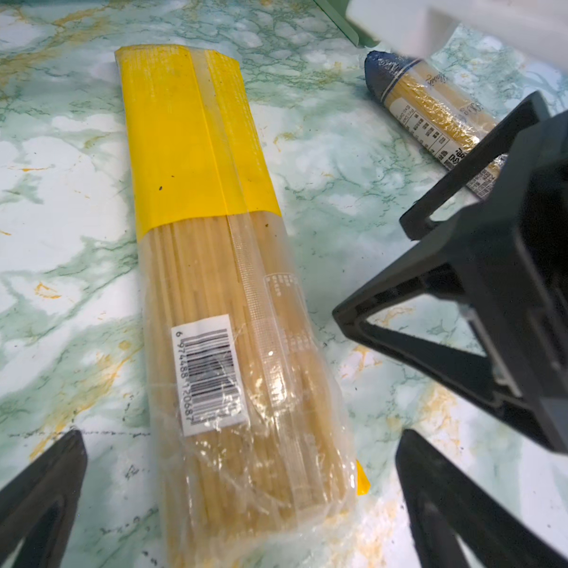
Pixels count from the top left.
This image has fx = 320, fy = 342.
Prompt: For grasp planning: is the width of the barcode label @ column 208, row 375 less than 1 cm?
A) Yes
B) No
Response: B

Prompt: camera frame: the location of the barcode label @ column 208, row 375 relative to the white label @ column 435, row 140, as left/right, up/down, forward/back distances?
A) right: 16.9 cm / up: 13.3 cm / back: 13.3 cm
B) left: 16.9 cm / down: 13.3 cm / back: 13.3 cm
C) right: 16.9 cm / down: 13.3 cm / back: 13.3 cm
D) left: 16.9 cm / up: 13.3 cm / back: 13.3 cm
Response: B

